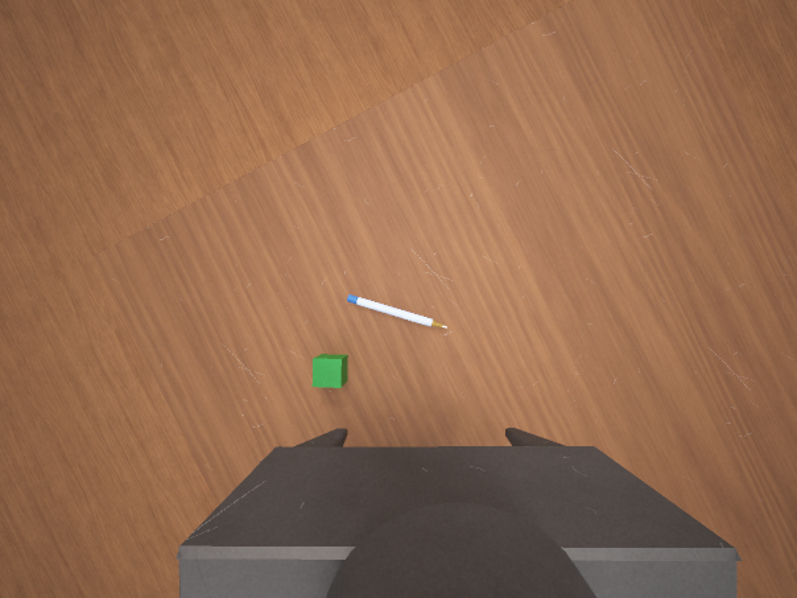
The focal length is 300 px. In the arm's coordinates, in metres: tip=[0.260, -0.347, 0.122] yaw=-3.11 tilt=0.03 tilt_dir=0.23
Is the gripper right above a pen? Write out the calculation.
Pen: pixel (393, 310)
Where the gripper would land: (420, 370)
Error right in the image: about -0.029 m
Error up in the image: about 0.066 m
Image right, in the arm's axes = (cos(yaw), sin(yaw)) = (cos(-3.11), sin(-3.11)) = (-1.000, -0.032)
Image up, in the arm's axes = (-sin(yaw), cos(yaw)) = (0.032, -1.000)
Move = error right * image right + error up * image up = -0.029 * (-1.000, -0.032) + 0.066 * (0.032, -1.000) = (0.031, -0.065) m
New position = tip + move = (0.260, -0.347) + (0.031, -0.065) = (0.291, -0.412) m
Distance to move = sqrt(0.031^2 + (-0.065)^2) = 0.072 m
Lined up (within 0.02 m)? 0.072 >= 0.02, so no
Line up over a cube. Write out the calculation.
Cube: pixel (330, 370)
Where the gripper would land: (420, 370)
Error right in the image: about -0.092 m
Error up in the image: about 0.006 m
Image right, in the arm's axes = (cos(yaw), sin(yaw)) = (cos(-3.11), sin(-3.11)) = (-1.000, -0.032)
Image up, in the arm's axes = (-sin(yaw), cos(yaw)) = (0.032, -1.000)
Move = error right * image right + error up * image up = -0.092 * (-1.000, -0.032) + 0.006 * (0.032, -1.000) = (0.092, -0.003) m
New position = tip + move = (0.260, -0.347) + (0.092, -0.003) = (0.352, -0.350) m
Distance to move = sqrt(0.092^2 + (-0.003)^2) = 0.092 m
Lined up already (within 0.02 m)? 0.092 >= 0.02, so no
